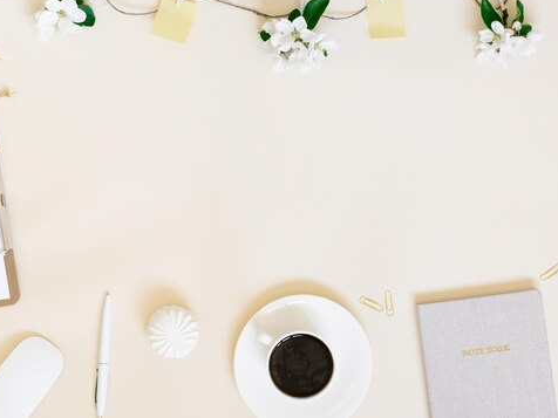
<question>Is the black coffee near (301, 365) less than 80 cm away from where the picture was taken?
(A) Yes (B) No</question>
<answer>B</answer>
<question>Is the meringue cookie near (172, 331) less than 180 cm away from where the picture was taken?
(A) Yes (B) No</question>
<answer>A</answer>
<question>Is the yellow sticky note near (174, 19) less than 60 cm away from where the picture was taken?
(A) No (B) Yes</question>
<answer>A</answer>
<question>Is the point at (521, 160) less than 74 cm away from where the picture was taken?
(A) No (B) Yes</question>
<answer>A</answer>
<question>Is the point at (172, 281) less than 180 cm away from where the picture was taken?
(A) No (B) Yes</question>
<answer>B</answer>
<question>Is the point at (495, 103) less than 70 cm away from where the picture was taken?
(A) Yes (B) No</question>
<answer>B</answer>
